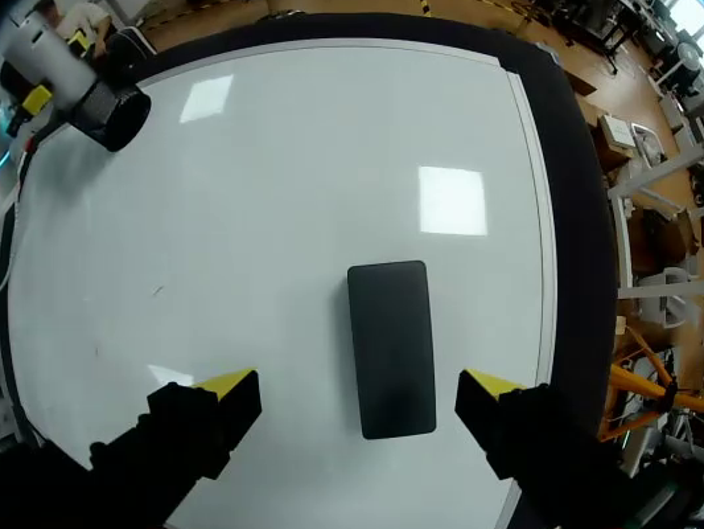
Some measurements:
- the eraser at (392, 348) to the spot at (568, 246) straight line (centimetres): 19.0
- spatial distance the spot at (126, 303) to the spot at (513, 275) (centimetres): 34.6
- measured depth of the eraser at (392, 348) (centimetres): 15.1
